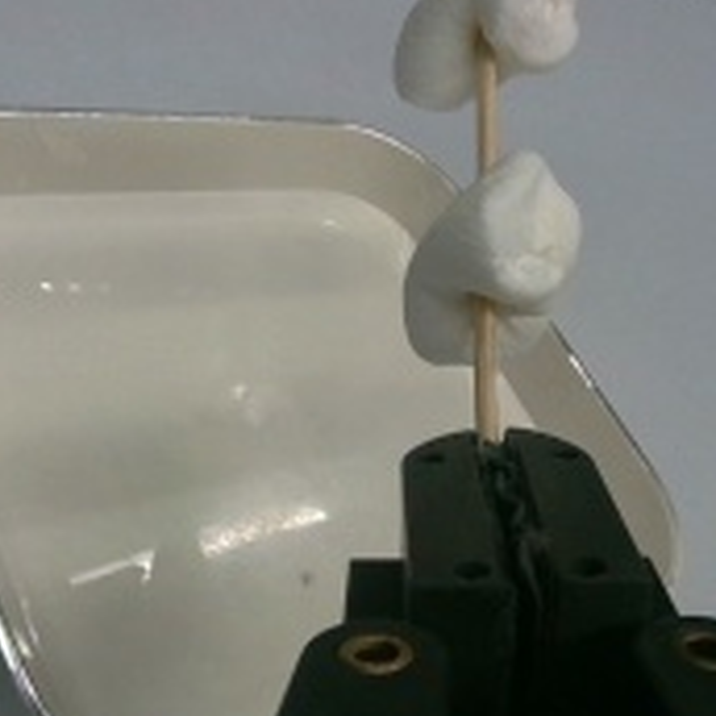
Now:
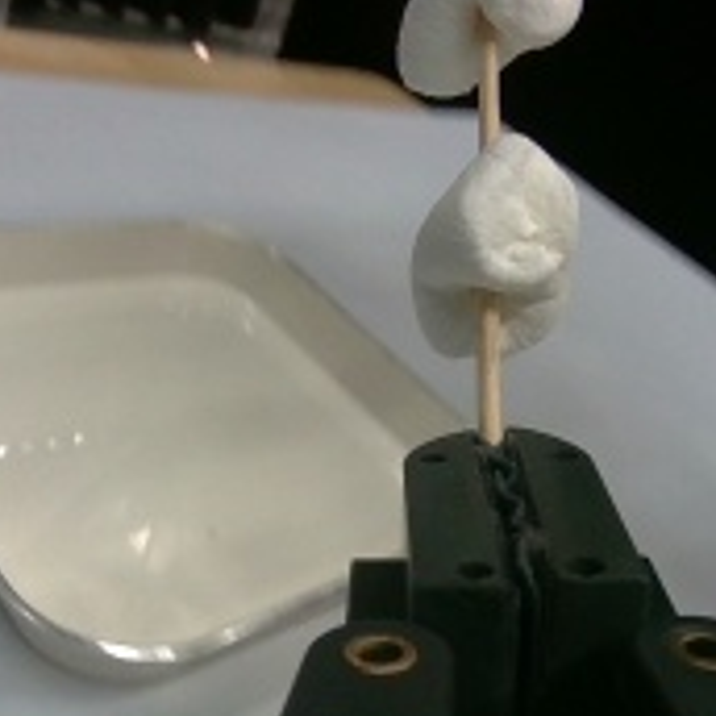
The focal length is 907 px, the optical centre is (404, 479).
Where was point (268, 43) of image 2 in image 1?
out of view
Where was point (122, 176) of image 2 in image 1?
[272, 37]
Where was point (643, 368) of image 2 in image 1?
out of view
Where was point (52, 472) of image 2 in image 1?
[116, 458]
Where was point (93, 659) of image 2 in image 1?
out of view
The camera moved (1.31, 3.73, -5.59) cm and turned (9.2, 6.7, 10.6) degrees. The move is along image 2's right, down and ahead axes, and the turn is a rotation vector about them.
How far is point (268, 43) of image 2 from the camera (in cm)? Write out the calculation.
In image 1: out of view, so can't triangulate
Depth ≈ 240.1 cm
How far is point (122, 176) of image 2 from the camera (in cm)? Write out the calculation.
In image 1: (272, 37)
Lens distortion: small
Without the rotation = (272, 37) rotated by (-9.2, -6.7, -10.6) degrees = (109, 235)
Parallax in y = 235 − 176 = 59 px
Pixels from centre = 235 − 479 = -244 px
Depth = (focal length × move down − pixels from centre × move ahead) / parallax = (907 × 3.73 − (-244) × (-5.59)) / 59 = (3383.11 − 1363.96) / 59 = 2019.15 / 59 = 34.2 cm
